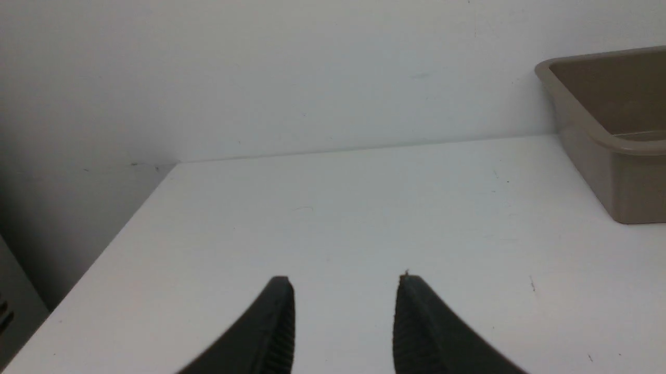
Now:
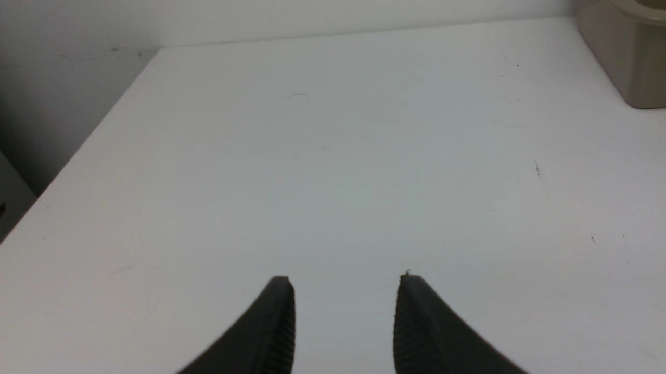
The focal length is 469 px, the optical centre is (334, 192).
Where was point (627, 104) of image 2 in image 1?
[613, 219]
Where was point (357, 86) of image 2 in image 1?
[359, 201]
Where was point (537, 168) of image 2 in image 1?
[532, 284]
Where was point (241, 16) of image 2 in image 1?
[252, 135]
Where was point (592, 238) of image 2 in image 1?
[589, 357]
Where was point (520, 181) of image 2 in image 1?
[516, 297]
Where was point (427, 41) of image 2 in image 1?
[423, 157]
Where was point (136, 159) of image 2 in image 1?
[149, 273]
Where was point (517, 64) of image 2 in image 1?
[507, 180]
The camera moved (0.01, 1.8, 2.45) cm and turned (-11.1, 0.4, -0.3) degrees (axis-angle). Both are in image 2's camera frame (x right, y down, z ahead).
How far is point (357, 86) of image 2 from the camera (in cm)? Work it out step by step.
Same point in image 1: (359, 201)
Lens distortion: small
Corrected for the turn = (359, 201) rotated by (11.1, -0.4, 0.3) degrees = (356, 109)
Disparity in y = 109 − 86 = 23 px
Pixels from centre = 109 − 192 = -83 px
Depth = (focal length × move down − pixels from centre × move ahead) ÷ disparity = (469 × 1.8 − (-83) × 2.45) ÷ 23 = (844.2 − (-203.35)) ÷ 23 = 1047.55 ÷ 23 = 45.5 cm
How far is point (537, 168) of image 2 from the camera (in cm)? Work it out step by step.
Same point in image 1: (532, 284)
Lens distortion: small
Corrected for the turn = (532, 284) rotated by (11.1, -0.4, 0.3) degrees = (524, 193)
Disparity in y = 193 − 168 = 25 px
Pixels from centre = 193 − 192 = 1 px
Depth = (focal length × move down − pixels from centre × move ahead) ÷ disparity = (469 × 1.8 − 1 × 2.45) ÷ 25 = (844.2 − 2.45) ÷ 25 = 841.75 ÷ 25 = 33.7 cm
